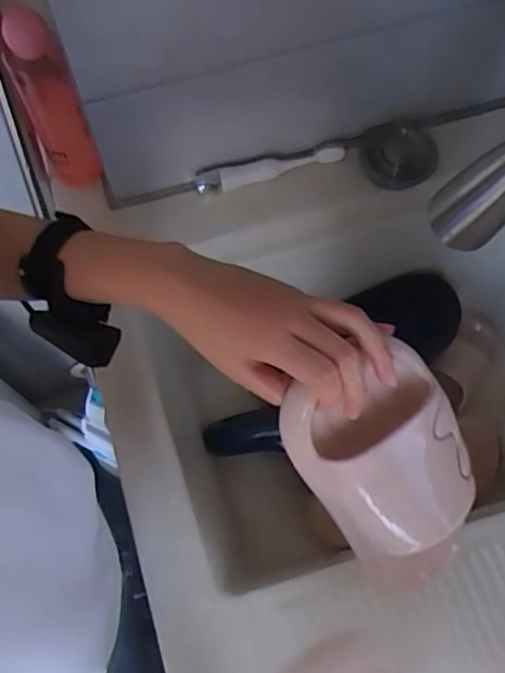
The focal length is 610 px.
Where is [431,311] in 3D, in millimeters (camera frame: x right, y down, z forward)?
(238, -33, 815)

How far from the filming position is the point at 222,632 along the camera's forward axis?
20.49 inches

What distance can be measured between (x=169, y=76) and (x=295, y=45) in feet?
0.400

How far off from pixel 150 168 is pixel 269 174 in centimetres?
13.2

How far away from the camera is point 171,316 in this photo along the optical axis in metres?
0.385

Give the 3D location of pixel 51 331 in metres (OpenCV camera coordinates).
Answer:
(-0.151, -0.004, 0.451)

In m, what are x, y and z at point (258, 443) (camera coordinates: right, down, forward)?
(0.007, 0.125, 0.697)

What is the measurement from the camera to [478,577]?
22.02 inches

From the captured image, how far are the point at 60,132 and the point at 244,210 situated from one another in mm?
206

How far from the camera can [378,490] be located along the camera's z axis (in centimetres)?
37.3

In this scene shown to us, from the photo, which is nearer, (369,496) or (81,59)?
(369,496)

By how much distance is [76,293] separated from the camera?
411 millimetres

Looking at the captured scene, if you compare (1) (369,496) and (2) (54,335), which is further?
(2) (54,335)

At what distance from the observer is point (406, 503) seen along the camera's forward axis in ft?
1.260

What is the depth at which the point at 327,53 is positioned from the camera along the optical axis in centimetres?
59.8

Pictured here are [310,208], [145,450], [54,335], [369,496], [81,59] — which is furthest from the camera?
[310,208]

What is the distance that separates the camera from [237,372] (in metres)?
0.376

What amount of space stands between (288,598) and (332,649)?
19.6cm

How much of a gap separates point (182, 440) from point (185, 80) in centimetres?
39.0

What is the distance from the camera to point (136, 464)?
22.47 inches

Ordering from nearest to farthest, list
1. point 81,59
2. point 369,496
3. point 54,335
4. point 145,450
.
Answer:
1. point 369,496
2. point 54,335
3. point 81,59
4. point 145,450

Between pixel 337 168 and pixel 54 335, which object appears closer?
pixel 54 335

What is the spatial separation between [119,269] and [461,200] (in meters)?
0.245
